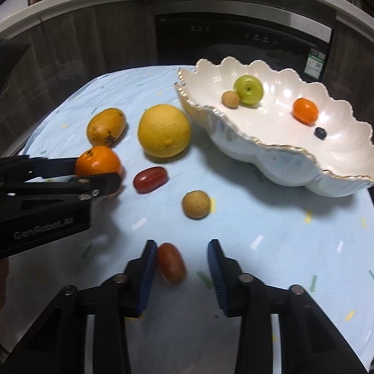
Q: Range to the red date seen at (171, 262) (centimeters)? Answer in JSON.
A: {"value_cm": 10.7}
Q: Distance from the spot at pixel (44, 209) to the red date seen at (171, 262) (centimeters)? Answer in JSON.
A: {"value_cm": 8.2}
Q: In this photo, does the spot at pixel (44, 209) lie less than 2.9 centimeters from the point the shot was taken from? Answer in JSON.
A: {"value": false}
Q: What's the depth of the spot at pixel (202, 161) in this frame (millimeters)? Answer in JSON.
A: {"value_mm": 182}
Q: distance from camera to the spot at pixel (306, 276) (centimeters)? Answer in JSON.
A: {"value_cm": 10.7}
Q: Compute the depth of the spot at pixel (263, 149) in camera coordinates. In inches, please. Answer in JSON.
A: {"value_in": 4.2}
